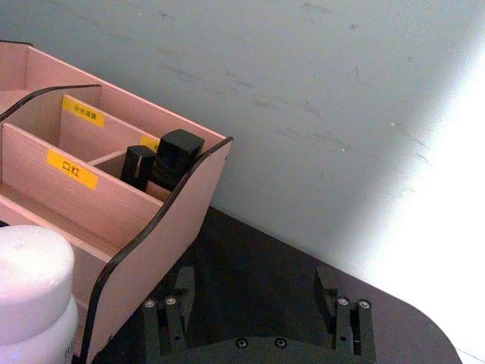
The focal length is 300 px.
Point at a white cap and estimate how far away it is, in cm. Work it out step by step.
Pixel: (35, 254)
Edge pixels: (37, 226), (37, 334)
Apparent size = 334 - 226 = 108 px
True size ≈ 3.8 cm
Depth = focal length · true size / apparent size = 300 · 3.8 / 108 = 10.6 cm
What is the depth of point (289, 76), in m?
0.368
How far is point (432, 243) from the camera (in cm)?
39.1
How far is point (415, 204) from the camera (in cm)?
38.0
